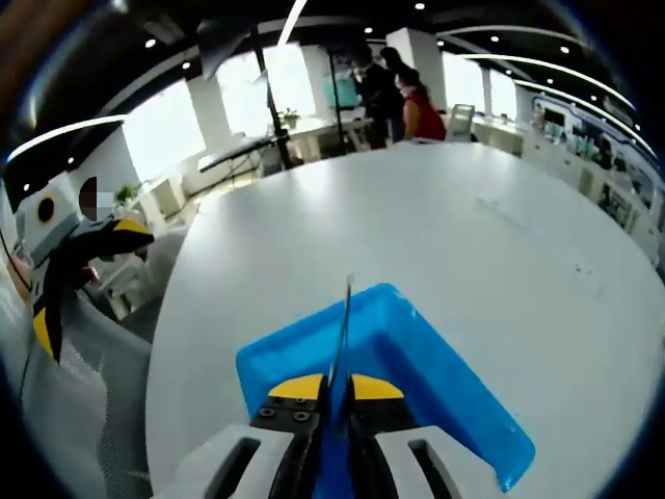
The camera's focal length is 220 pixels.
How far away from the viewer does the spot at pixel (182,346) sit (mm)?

202 millimeters

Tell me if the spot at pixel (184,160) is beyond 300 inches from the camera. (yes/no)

no

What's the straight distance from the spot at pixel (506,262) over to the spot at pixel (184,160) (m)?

4.450 meters

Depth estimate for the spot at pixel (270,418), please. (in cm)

6.0 centimeters

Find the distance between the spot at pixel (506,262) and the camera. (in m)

0.220 meters

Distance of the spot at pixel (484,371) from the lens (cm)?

13.8 centimeters

